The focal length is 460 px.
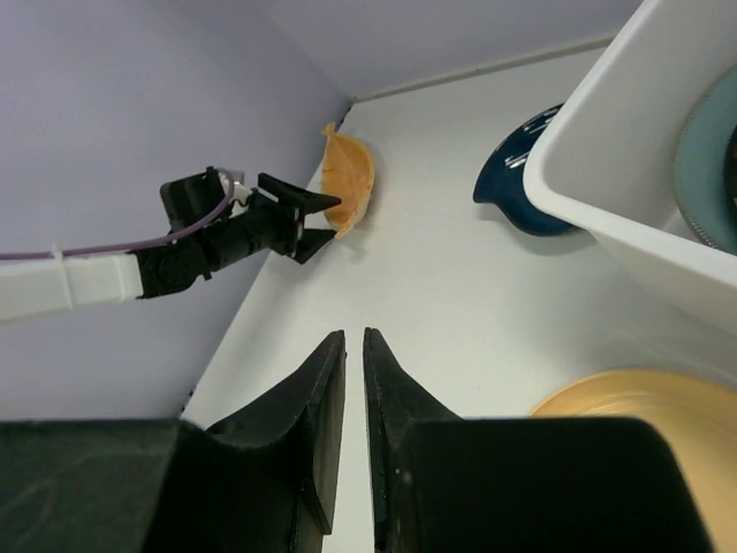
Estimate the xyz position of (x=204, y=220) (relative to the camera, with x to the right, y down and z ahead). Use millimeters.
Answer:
(-193, -69, 527)

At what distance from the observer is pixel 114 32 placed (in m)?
0.670

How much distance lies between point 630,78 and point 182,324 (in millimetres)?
758

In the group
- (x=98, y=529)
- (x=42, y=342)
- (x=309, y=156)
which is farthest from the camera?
(x=309, y=156)

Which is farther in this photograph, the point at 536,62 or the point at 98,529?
the point at 536,62

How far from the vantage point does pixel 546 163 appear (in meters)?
0.274

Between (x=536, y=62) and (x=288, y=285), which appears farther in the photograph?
(x=288, y=285)

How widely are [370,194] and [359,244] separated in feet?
0.238

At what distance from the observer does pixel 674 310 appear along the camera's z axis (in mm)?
336

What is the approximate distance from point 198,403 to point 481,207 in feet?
1.799

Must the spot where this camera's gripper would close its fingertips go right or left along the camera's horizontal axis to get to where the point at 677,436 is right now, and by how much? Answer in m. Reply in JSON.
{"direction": "right", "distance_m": 0.028}

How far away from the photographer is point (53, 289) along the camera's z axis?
1.453ft

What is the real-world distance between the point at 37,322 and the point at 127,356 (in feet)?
0.466

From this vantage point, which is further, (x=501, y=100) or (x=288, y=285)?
(x=288, y=285)

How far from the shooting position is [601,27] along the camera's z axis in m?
0.521

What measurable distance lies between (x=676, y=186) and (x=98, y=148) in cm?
74.0

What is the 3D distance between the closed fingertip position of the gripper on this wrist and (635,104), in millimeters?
260

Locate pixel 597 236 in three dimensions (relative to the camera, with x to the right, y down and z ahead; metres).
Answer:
(0.123, -0.023, 0.246)

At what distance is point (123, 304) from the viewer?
29.41 inches

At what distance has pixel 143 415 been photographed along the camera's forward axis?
2.621ft

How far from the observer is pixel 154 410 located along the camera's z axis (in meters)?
0.811

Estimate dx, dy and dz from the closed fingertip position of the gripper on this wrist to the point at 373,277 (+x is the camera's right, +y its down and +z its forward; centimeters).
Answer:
(0.9, -2.3, 44.3)

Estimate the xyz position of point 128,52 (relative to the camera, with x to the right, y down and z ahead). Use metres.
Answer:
(-0.369, -0.346, 0.684)

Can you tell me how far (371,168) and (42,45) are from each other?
1.587ft

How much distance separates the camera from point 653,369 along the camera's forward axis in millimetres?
328

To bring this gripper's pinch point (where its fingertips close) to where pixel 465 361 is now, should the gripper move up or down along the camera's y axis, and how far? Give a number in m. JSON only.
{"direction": "down", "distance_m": 0.059}

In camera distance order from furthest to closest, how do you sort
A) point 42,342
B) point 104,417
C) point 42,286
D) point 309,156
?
point 309,156, point 104,417, point 42,342, point 42,286
